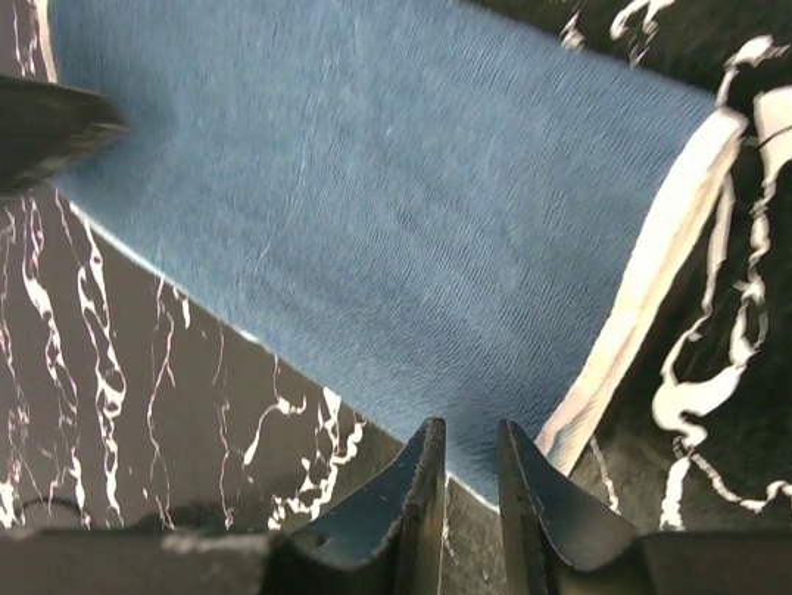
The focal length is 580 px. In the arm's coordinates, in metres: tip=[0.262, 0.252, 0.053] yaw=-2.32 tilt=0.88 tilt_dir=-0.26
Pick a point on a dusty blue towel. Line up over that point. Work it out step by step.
Dusty blue towel: pixel (404, 190)
Where the gripper would land: (508, 418)
Gap right in the image ≈ -0.033 m
Gap up in the image ≈ 0.068 m
Image right, in the arm's axes = (cos(yaw), sin(yaw)) = (cos(-2.32), sin(-2.32)) = (-0.681, -0.732)
Image up, in the arm's axes = (-sin(yaw), cos(yaw)) = (0.732, -0.681)
Move = gap right × image right + gap up × image up = -0.033 × (-0.681, -0.732) + 0.068 × (0.732, -0.681) = (0.072, -0.022) m
New position = tip + move = (0.262, 0.252) + (0.072, -0.022) = (0.334, 0.230) m
Length of the move = √(0.072² + (-0.022)²) = 0.075 m
Lined up to begin with (within 0.02 m)? 0.075 ≥ 0.02, so no
